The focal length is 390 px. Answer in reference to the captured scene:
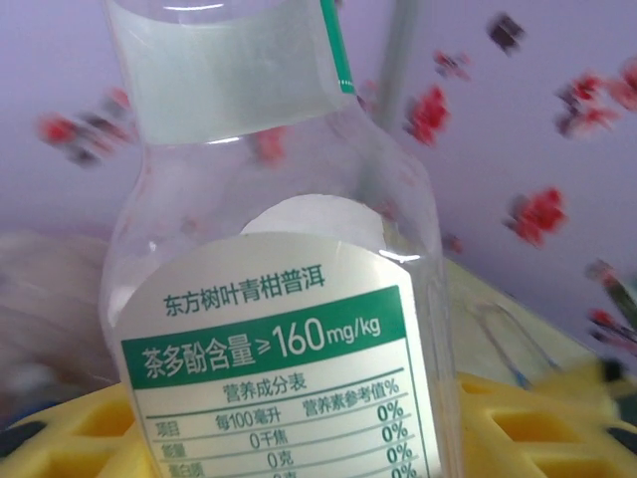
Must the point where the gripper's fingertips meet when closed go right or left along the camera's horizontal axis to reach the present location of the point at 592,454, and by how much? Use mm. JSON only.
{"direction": "right", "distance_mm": 38}

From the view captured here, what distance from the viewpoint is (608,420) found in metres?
0.062

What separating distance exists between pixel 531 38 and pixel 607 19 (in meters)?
0.094

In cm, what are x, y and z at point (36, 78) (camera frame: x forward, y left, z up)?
(38.7, 28.2, 16.1)

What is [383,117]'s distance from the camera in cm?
82.0

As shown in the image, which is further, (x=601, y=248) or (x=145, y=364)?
(x=601, y=248)

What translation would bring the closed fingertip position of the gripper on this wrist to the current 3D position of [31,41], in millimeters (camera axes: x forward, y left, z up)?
(275, 275, 218)

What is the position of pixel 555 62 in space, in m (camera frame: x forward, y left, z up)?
(0.581, -0.357, 0.265)

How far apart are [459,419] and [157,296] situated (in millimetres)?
54

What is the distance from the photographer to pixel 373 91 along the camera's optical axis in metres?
0.785

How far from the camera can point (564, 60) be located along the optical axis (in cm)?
57.2

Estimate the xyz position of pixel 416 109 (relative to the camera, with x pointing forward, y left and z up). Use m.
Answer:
(0.776, -0.195, 0.258)

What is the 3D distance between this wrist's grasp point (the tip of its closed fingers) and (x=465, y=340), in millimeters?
608

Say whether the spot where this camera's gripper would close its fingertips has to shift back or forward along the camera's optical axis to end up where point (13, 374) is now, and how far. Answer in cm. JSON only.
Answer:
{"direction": "forward", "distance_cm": 28.8}

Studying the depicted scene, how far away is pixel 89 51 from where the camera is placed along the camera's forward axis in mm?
407

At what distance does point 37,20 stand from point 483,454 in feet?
1.590

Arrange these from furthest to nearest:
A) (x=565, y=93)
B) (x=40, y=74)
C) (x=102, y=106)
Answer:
(x=565, y=93), (x=102, y=106), (x=40, y=74)

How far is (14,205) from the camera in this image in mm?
433

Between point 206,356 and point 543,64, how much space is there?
70.8cm

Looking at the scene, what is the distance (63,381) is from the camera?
1.289 ft

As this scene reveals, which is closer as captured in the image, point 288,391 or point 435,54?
point 288,391

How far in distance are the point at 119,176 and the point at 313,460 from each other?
1.736 ft

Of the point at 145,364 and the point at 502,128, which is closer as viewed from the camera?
the point at 145,364

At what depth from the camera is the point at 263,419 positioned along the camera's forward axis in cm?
5.3

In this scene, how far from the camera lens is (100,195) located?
19.62 inches

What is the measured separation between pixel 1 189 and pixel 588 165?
78.8 centimetres

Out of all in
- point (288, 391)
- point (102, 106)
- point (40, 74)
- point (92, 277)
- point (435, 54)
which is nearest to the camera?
point (288, 391)
